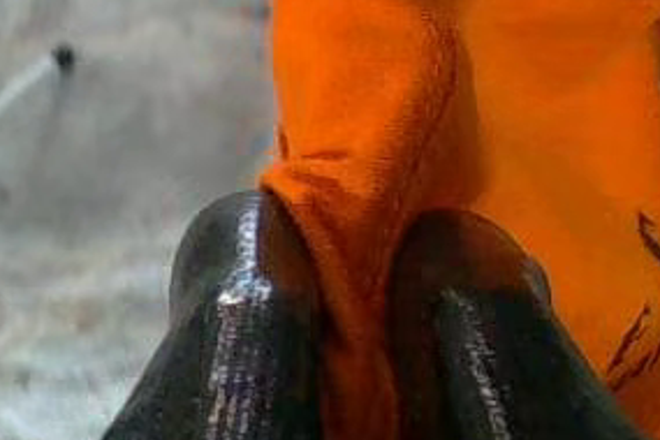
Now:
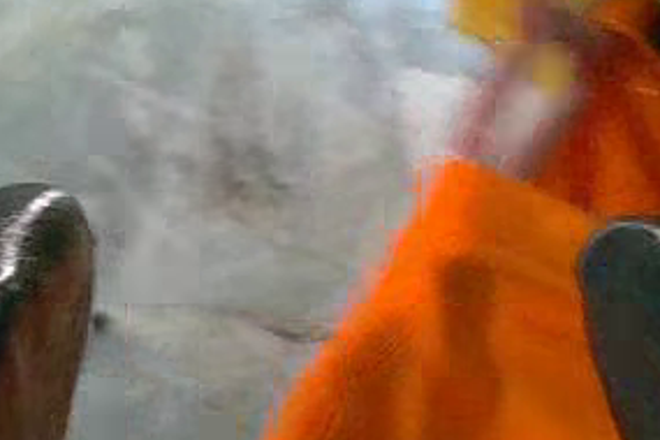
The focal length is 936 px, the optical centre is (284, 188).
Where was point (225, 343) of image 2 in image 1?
[196, 38]
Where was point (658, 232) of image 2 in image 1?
on the gripper
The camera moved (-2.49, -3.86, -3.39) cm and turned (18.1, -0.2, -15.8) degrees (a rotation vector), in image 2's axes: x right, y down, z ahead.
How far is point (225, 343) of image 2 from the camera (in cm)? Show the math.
In image 1: (196, 38)
Lens distortion: small
Without the rotation = (196, 38) rotated by (-18.1, 0.2, 15.8) degrees = (203, 314)
Disparity in y = 314 - 343 = -29 px
Pixels from centre = 314 - 188 = 126 px
Depth = (focal length * move down - pixels from centre * move ahead) / disparity = (936 * (-3.86) - 126 * (-3.39)) / (-29) = (-3612.96 - (-427.14)) / (-29) = -3185.82 / (-29) = 109.9 cm
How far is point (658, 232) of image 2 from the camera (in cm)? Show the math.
In image 1: it moves with the camera, so can't triangulate
Depth ≈ 8.6 cm
